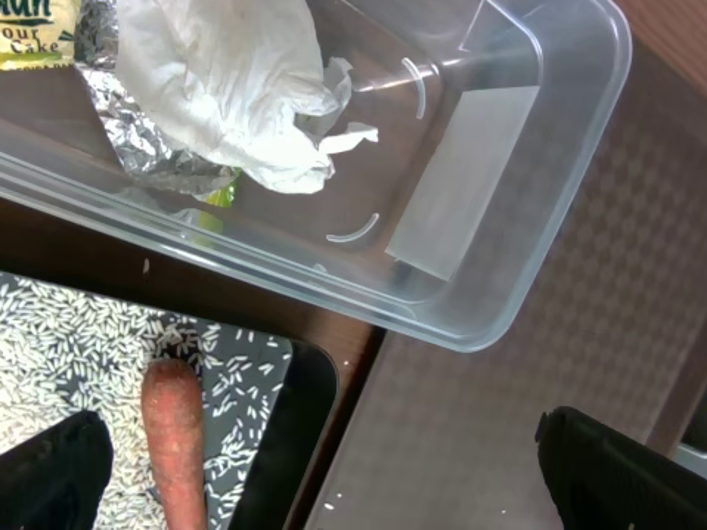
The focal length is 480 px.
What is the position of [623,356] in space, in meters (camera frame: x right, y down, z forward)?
(0.200, 0.068, 0.369)

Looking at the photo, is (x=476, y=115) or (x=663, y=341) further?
(x=663, y=341)

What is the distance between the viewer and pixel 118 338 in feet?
0.707

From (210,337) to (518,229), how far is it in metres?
0.150

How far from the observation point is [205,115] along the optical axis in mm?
158

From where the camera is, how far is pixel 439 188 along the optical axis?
237 mm

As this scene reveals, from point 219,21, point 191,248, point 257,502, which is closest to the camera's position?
point 191,248

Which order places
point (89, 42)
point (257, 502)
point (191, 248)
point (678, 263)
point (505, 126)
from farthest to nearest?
point (678, 263) > point (257, 502) > point (505, 126) > point (89, 42) > point (191, 248)

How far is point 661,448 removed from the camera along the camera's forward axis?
408 millimetres

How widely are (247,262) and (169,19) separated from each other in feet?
0.280

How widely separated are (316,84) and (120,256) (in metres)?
0.123

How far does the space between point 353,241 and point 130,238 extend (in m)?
0.148

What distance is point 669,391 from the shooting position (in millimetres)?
401

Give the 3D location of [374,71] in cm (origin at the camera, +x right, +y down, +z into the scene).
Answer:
(1.0, -9.6, 23.8)

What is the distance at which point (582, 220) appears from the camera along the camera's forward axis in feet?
1.049

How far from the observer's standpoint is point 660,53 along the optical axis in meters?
0.318

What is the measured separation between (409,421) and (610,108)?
20.5cm

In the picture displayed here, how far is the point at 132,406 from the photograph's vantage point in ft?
0.738

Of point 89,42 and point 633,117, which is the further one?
point 633,117

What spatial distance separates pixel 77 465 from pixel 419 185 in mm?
212

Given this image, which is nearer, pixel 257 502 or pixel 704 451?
pixel 257 502

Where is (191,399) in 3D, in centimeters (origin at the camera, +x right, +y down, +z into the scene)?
(-7.3, 6.0, 21.1)

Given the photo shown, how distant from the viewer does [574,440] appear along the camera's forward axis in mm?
82
